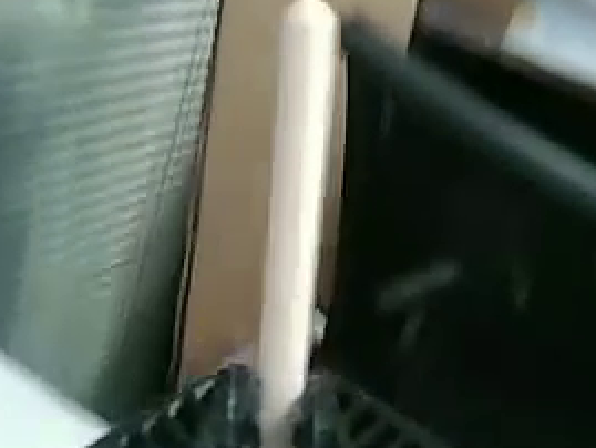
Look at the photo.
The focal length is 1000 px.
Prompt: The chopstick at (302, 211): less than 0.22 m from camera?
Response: Yes

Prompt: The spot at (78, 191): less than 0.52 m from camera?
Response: No

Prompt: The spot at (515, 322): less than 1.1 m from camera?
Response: Yes

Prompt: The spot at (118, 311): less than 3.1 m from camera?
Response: Yes

